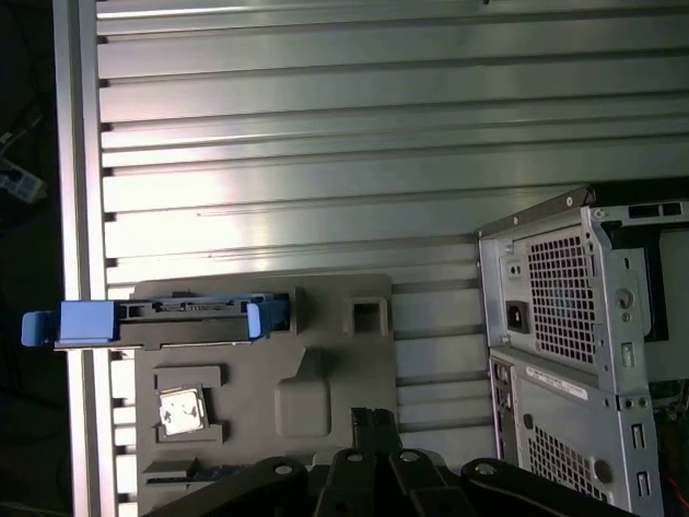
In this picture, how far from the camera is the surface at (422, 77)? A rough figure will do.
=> 39 centimetres
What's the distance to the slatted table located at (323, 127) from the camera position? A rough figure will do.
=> 38 centimetres
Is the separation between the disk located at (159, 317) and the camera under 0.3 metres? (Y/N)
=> Y
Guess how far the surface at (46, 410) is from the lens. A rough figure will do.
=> 113 centimetres
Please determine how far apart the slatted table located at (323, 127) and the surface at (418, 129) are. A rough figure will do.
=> 8 centimetres
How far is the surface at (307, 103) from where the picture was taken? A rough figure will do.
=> 38 centimetres
